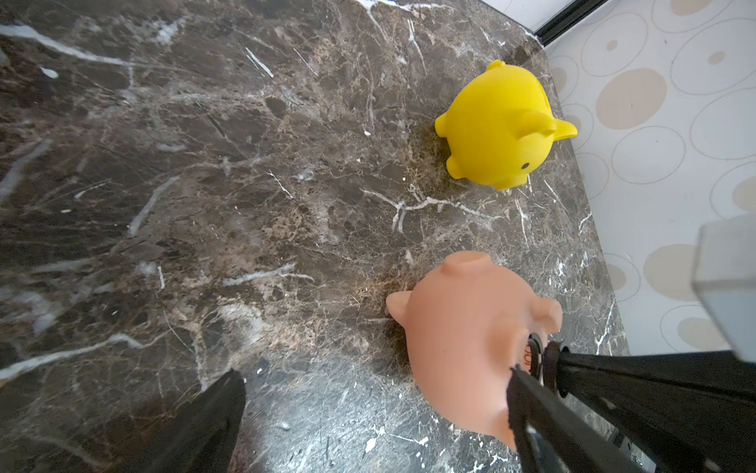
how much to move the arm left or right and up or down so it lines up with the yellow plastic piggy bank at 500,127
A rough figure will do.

122 millimetres right; 61 millimetres up.

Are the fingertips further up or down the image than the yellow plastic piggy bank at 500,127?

Down.

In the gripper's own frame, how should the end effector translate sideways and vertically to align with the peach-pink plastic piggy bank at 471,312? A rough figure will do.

61 millimetres right; 28 millimetres down.

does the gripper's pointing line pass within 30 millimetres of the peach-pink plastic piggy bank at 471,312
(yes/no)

No.

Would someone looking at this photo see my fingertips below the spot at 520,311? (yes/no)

Yes.

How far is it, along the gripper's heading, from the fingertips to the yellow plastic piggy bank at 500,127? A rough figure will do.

210 millimetres.

